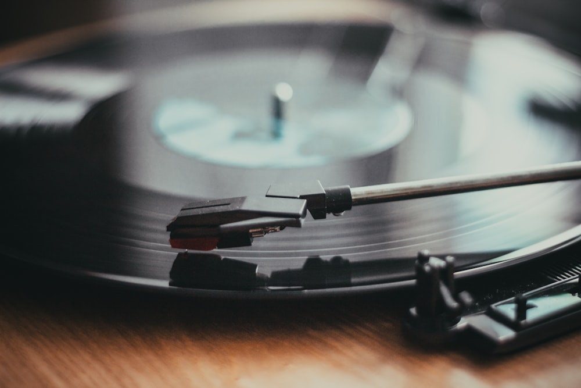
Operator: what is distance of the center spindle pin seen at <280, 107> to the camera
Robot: About 13.3 inches
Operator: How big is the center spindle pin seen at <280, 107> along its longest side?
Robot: About 0.8 inches
